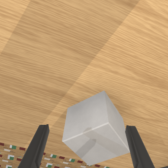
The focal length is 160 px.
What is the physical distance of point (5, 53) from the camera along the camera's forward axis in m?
0.194

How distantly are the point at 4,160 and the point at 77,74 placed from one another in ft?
6.427

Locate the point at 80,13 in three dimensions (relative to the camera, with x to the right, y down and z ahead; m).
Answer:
(-0.004, -0.073, 0.168)

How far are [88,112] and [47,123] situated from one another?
0.299ft

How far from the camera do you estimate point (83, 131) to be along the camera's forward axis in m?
0.177

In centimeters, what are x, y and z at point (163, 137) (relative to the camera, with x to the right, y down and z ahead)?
(13.9, 9.3, 26.7)

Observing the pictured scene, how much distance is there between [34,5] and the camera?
166mm

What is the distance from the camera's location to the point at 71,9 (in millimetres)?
166

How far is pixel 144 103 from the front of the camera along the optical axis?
9.02 inches

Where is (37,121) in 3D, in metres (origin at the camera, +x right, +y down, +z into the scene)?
(-0.074, 0.060, 0.254)

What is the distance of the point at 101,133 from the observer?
175 mm

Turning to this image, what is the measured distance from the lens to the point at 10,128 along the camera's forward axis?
26.4 cm

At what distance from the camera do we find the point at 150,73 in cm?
20.2

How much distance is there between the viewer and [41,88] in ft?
0.720
